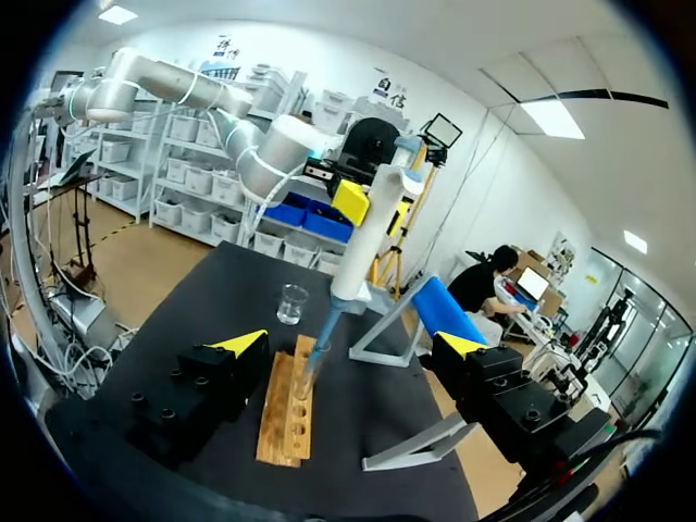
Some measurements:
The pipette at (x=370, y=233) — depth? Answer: Roughly 175 millimetres from the viewpoint.
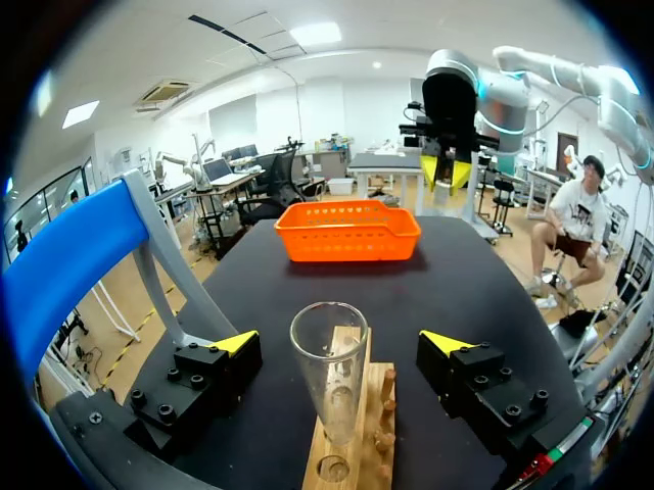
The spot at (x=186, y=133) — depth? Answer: Roughly 3984 millimetres from the viewpoint.
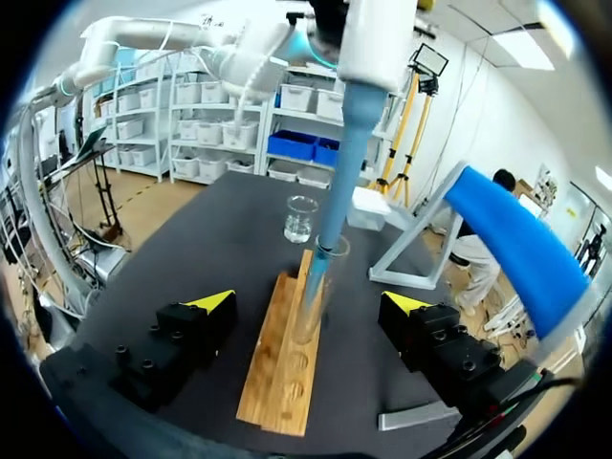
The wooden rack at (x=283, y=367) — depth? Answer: Roughly 147 millimetres from the viewpoint.
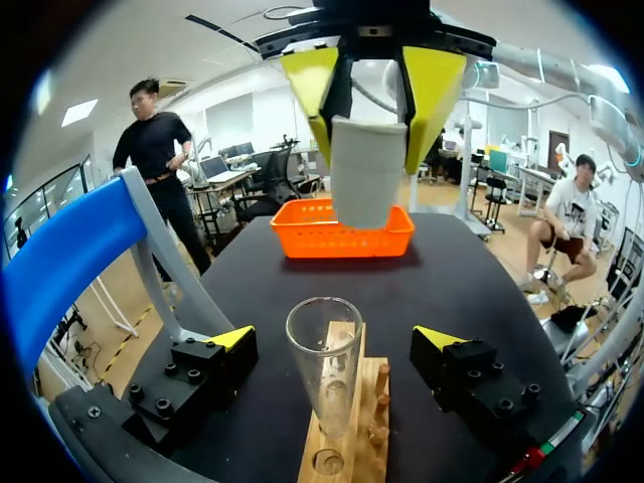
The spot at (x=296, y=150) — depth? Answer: Roughly 3886 millimetres from the viewpoint.
